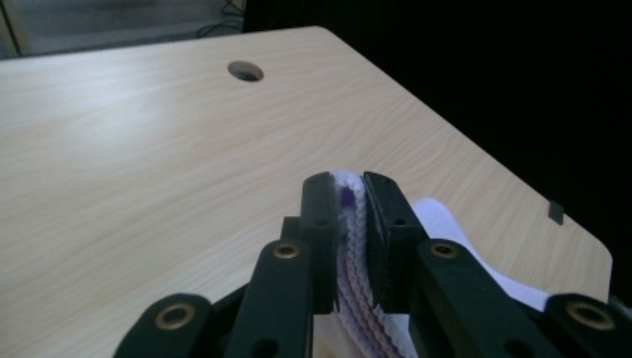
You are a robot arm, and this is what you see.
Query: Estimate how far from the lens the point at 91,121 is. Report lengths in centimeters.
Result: About 30.7 centimeters from the camera.
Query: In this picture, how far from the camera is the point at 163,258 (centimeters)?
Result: Looks like 24.7 centimeters.
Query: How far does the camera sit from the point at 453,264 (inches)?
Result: Around 2.6 inches.
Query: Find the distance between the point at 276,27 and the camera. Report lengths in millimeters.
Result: Somewhere near 1436 millimeters.
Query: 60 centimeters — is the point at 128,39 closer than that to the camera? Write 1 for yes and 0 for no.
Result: 0
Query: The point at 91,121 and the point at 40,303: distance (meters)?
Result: Somewhere around 0.173 meters.
